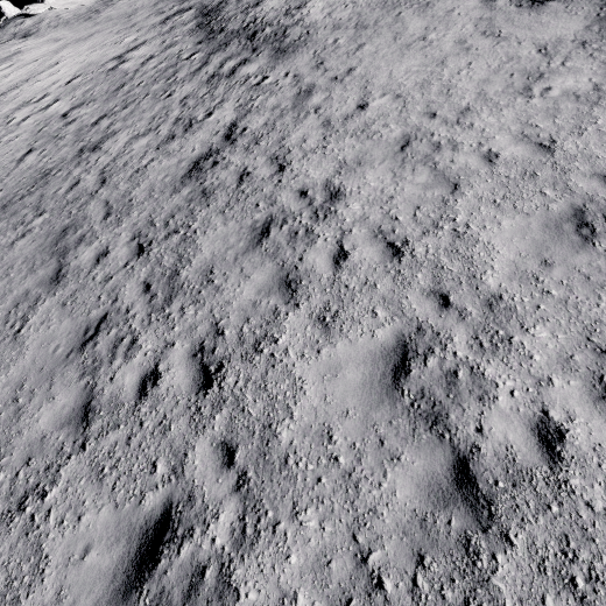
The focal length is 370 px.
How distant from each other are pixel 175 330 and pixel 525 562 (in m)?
5.83

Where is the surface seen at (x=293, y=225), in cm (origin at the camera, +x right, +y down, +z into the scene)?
(-23, -172, 809)

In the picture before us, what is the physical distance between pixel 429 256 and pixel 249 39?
15.0m

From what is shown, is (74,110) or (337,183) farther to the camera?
(74,110)

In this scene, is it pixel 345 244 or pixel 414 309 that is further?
pixel 345 244

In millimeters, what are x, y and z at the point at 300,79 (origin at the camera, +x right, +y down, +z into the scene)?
(-114, -7724, 12400)

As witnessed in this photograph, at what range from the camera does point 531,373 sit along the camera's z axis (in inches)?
211

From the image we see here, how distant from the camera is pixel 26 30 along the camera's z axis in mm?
36561

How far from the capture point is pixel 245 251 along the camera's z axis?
7.88 metres

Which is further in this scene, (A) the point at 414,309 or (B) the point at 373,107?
(B) the point at 373,107

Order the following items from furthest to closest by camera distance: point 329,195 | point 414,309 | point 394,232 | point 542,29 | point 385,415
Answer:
point 542,29 → point 329,195 → point 394,232 → point 414,309 → point 385,415

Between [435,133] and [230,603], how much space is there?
9717 mm

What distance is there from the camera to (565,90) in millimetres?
9085

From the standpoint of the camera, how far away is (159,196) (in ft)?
32.3

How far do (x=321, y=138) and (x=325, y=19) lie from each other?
950 cm

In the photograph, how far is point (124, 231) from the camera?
9177mm

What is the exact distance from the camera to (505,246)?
22.0ft

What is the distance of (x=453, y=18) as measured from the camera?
1284 cm

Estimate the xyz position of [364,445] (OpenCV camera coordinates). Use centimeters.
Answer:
(80, 188, 518)

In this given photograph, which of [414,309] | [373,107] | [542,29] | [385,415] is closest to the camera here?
[385,415]

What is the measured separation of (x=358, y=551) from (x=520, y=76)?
11.5 meters

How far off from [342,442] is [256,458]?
3.94 feet

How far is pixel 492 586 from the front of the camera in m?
4.11
